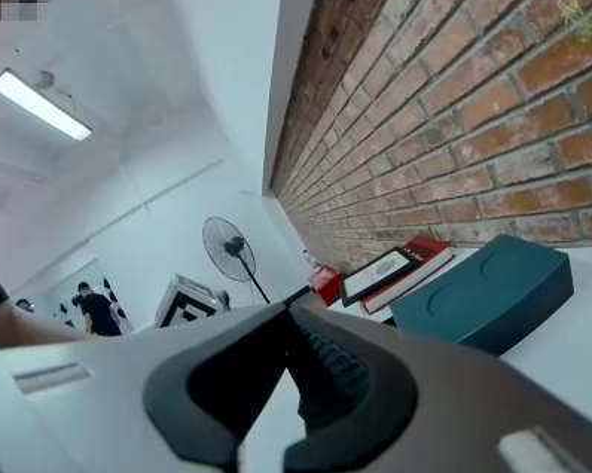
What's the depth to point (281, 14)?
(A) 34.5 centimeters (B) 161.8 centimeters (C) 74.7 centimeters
(A)
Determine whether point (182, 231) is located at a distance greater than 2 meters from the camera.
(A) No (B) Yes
(B)
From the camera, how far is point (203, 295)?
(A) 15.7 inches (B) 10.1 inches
(B)
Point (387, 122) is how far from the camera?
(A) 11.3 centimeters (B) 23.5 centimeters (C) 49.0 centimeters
(C)
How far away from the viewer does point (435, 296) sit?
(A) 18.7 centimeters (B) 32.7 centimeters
(B)
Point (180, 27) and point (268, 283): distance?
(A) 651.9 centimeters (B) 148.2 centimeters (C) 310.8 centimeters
(C)
